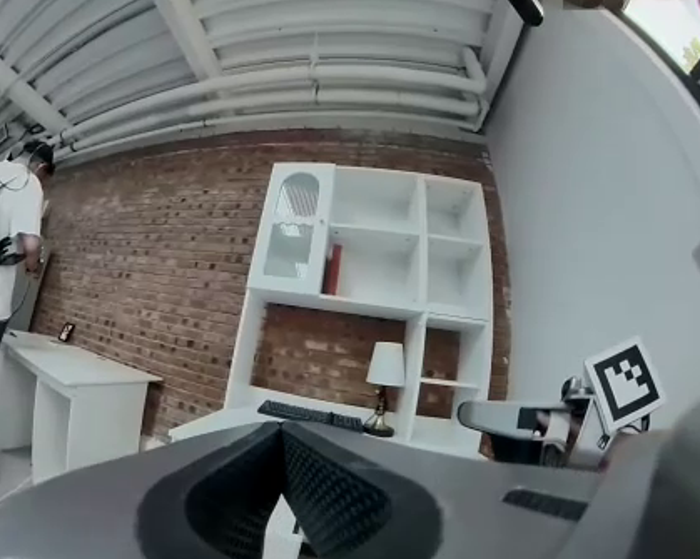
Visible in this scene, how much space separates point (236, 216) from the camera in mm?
1416

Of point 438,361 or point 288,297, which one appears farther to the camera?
point 438,361

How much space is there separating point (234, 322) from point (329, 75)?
1498mm

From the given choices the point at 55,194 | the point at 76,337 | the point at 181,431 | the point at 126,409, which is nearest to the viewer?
the point at 181,431

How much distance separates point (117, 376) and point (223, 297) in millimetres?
696

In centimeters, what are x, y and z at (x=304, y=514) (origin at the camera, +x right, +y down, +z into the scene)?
(-1.2, 9.2, 7.5)

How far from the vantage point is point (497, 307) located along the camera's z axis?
1361 millimetres

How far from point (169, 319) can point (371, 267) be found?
3.849 feet

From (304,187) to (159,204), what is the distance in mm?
1163

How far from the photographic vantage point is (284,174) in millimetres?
1140

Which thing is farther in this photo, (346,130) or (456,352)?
(346,130)

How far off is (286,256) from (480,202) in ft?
3.036

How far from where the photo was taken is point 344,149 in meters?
1.614

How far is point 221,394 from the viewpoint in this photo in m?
1.102

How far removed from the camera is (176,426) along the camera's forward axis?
1.015 m

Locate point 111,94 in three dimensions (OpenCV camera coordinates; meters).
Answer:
(-1.936, -1.757, 1.319)

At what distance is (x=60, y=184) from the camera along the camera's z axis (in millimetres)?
1490

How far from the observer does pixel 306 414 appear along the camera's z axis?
3.116ft

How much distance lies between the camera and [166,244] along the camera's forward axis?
4.383ft

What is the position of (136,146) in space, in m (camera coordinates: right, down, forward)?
(-1.821, -1.291, 1.618)

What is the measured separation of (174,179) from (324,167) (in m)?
1.206

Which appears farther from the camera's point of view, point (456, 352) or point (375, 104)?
point (375, 104)

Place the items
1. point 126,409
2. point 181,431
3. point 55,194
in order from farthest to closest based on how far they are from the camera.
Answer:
point 55,194 → point 126,409 → point 181,431
